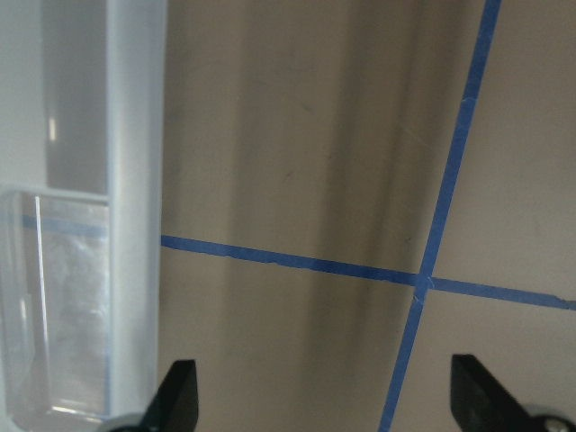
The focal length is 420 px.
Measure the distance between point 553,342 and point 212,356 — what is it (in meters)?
0.277

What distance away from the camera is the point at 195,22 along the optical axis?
278 mm

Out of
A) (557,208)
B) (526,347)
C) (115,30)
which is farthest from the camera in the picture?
(526,347)

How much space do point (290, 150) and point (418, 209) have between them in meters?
0.104

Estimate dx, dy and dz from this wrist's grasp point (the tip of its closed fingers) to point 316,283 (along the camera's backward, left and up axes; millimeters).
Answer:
(-168, -9, 5)

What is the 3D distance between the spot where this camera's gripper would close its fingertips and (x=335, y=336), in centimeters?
18.6

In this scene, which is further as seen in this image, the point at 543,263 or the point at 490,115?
the point at 543,263

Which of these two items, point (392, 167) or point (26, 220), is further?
point (26, 220)

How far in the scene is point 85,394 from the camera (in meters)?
0.366

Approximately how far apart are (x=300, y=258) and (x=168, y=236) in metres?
0.102

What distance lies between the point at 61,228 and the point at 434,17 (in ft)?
1.010

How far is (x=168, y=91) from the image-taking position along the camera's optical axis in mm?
291

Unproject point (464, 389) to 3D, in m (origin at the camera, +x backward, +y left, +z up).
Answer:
(-0.133, -0.056, -0.055)

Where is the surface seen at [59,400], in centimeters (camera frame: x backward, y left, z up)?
(-36.9, 20.4, -16.4)

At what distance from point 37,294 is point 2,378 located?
83 millimetres

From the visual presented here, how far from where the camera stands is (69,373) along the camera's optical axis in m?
0.360

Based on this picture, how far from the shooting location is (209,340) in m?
0.346

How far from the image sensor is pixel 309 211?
0.312m

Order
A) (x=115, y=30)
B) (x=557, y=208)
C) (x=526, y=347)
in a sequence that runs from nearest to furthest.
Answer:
1. (x=115, y=30)
2. (x=557, y=208)
3. (x=526, y=347)

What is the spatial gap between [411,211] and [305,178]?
0.082 meters

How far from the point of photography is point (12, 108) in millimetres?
298

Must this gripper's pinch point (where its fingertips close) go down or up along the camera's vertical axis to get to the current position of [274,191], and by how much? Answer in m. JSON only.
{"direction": "up", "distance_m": 0.076}

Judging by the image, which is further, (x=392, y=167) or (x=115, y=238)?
(x=115, y=238)

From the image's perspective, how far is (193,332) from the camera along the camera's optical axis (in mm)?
345

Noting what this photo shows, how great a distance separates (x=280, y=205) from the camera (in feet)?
1.022

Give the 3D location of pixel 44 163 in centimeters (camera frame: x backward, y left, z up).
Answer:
(-30.9, 18.1, 3.9)

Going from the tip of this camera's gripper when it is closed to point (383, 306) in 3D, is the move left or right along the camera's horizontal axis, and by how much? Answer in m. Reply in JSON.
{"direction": "right", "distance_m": 0.063}
